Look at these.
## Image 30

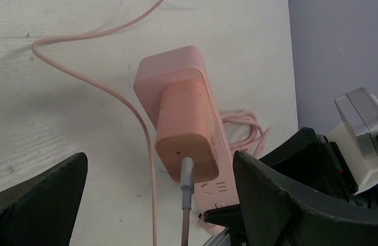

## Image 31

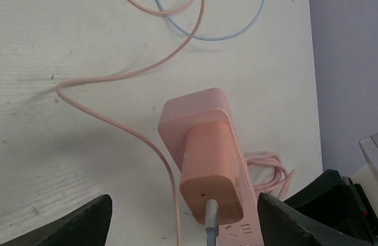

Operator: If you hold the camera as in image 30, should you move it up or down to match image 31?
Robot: Up
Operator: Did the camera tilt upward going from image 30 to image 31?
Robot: Yes
